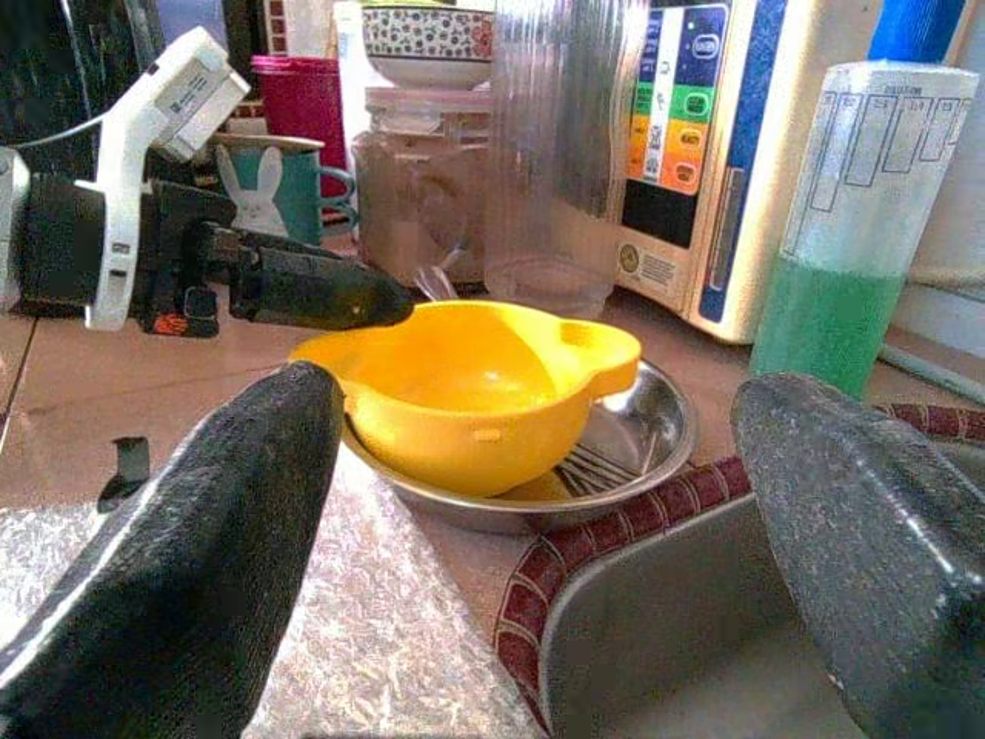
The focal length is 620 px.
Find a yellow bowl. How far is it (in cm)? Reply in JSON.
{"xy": [470, 396], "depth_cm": 29.7}
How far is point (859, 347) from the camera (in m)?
0.31
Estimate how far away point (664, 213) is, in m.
0.39
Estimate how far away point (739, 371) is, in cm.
37.5
